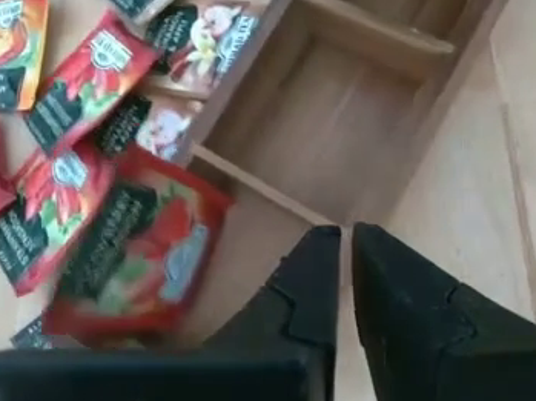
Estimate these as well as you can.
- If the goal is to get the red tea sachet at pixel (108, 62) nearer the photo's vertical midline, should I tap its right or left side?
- Left
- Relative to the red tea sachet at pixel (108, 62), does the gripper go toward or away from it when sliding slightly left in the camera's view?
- Toward
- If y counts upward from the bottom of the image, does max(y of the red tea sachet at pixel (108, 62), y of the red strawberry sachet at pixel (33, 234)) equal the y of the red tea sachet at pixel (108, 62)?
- Yes
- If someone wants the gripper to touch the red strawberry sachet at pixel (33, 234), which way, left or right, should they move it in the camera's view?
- Left
